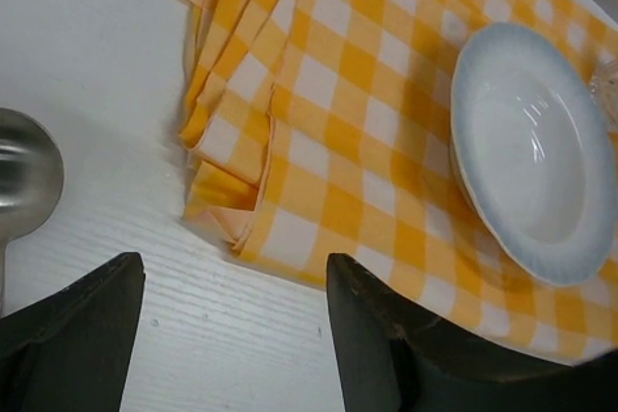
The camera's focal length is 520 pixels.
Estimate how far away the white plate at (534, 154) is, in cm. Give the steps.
Actual size ≈ 17.9 cm
Opposite edges: (468, 42), (600, 267)
Size in the image = √((600 - 468)² + (267 - 42)²) = 261 px
Depth = focal length × actual size / size in the image = 520 × 17.9 / 261 = 35.7 cm
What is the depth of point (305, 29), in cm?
29.3
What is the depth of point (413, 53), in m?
0.338
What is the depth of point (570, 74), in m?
0.380
